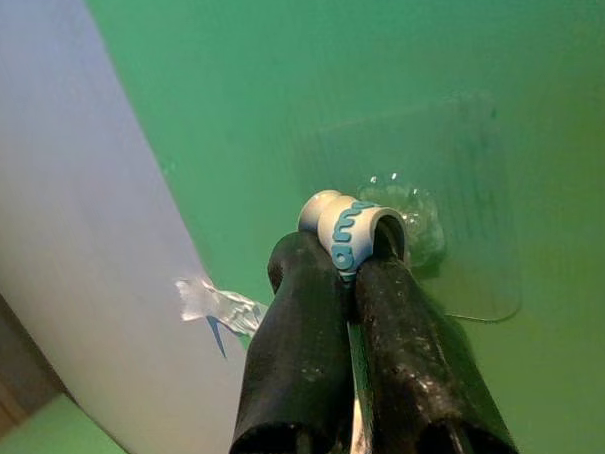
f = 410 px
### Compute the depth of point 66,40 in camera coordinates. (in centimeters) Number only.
18.8

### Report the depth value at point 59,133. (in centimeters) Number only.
24.3

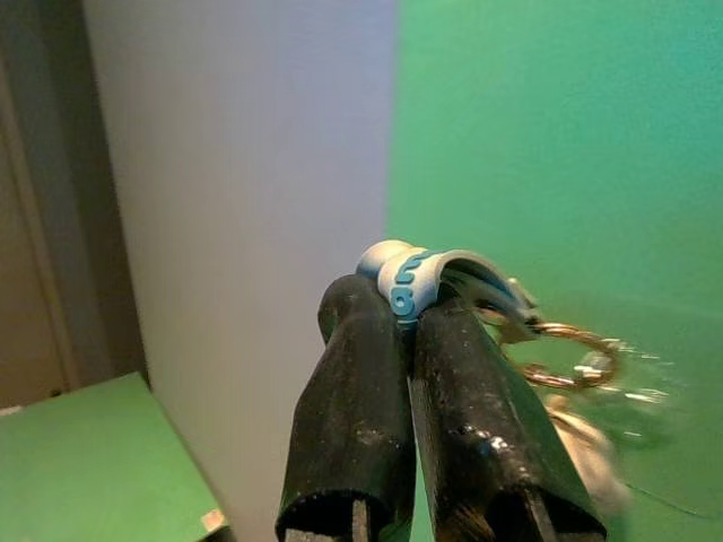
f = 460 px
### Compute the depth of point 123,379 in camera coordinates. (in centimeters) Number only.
93.2

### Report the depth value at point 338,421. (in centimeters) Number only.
6.0

